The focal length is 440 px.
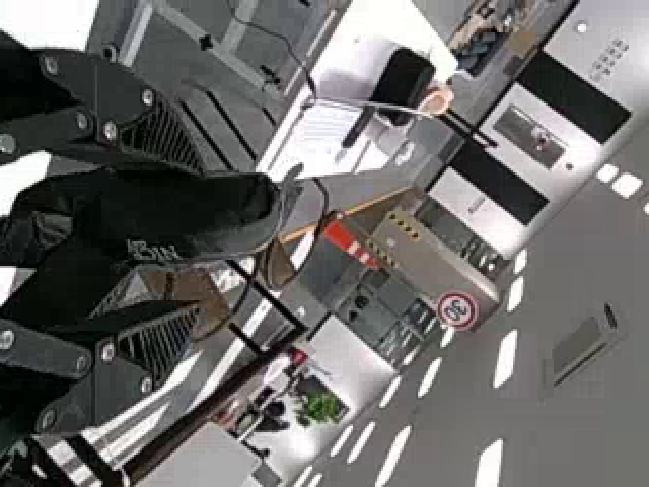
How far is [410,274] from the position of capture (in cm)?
812.0

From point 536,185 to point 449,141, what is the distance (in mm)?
2110

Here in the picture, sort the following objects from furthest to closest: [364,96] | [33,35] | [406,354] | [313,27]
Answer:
[406,354] → [313,27] → [364,96] → [33,35]

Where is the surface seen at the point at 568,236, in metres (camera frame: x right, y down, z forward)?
(3.988, -0.115, 6.934)

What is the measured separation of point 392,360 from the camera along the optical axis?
452.40 inches

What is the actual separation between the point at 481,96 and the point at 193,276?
8099 millimetres

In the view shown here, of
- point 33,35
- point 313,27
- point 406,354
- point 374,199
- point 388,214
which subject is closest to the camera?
point 33,35

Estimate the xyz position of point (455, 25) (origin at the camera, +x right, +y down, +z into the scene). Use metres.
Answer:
(1.164, -1.936, 3.809)

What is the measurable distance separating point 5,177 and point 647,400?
3.18 metres

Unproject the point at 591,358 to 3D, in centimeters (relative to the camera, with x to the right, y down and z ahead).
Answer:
(217.3, 93.5, 344.9)

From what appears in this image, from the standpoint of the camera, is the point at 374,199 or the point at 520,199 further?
the point at 520,199

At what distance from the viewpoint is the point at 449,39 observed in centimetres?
393.3

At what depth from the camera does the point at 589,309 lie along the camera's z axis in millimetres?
4174

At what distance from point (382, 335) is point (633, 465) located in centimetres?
936.1

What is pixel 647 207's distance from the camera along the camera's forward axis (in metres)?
4.75

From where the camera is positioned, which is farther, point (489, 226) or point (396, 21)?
point (489, 226)

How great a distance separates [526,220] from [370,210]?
4.42 metres

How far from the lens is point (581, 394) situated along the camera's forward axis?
10.473ft

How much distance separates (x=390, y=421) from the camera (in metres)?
7.74

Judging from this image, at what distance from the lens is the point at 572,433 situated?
9.561 feet

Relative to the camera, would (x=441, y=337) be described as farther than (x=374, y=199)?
Yes

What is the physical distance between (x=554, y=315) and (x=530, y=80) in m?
6.01

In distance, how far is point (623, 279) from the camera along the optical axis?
4.00 m
